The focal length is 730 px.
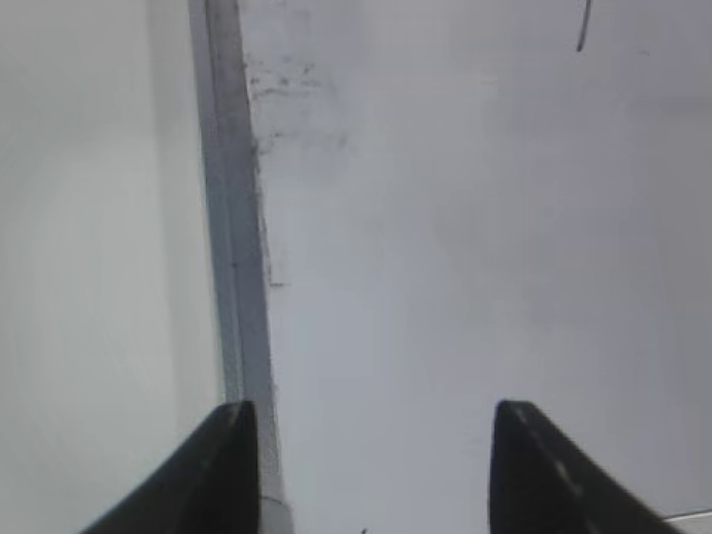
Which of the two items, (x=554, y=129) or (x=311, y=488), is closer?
(x=311, y=488)

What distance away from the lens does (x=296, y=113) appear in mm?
259

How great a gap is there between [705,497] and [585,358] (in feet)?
0.218

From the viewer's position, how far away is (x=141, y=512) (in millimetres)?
84

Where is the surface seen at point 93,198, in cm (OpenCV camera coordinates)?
(-8.8, -2.3, 24.7)

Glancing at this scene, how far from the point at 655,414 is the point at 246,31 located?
0.664 feet

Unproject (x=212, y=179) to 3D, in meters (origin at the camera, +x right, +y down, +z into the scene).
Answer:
(-0.050, -0.030, 0.252)

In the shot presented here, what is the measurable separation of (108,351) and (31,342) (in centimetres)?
2.4

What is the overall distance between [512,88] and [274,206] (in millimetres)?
101

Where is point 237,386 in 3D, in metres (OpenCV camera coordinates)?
(-0.040, 0.040, 0.245)

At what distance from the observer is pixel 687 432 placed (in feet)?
0.879

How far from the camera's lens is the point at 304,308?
0.251 metres

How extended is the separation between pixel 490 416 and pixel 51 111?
184mm

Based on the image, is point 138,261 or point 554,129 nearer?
point 138,261

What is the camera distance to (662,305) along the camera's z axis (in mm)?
272

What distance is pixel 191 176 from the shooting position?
0.830ft

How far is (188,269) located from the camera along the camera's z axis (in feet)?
0.817

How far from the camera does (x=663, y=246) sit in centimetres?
27.5

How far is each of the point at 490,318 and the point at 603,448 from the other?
2.43 inches

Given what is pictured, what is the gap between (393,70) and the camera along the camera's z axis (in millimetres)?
267
